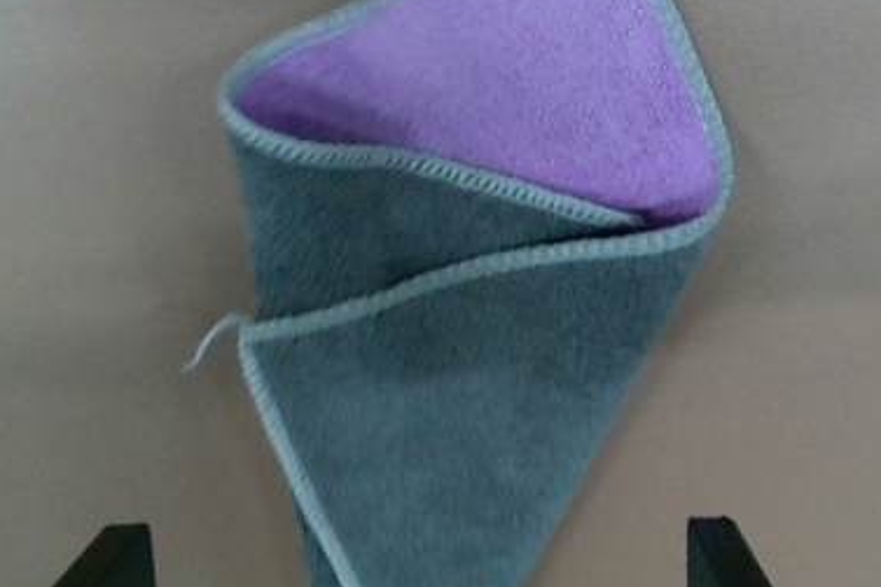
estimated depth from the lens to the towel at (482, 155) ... 244 mm
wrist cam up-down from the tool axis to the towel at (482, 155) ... up by 62 mm
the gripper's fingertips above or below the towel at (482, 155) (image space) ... below
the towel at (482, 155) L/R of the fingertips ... right
